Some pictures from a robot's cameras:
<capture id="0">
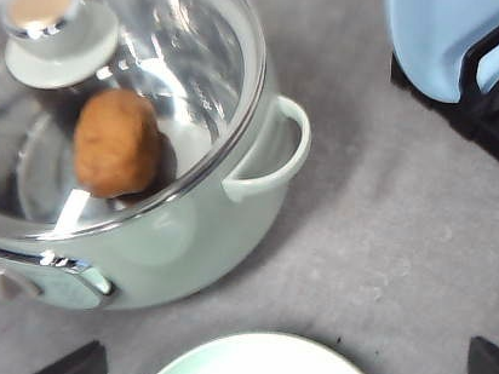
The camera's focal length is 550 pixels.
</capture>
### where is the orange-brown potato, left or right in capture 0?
left

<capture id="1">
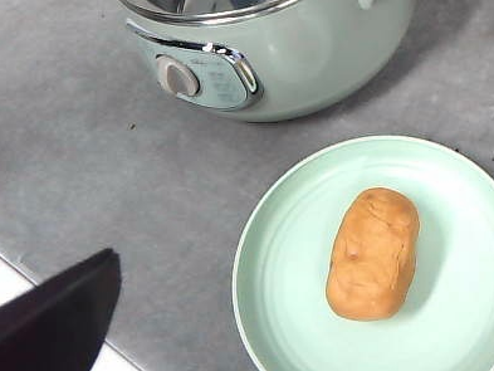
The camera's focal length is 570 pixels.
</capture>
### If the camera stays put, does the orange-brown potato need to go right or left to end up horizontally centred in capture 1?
left

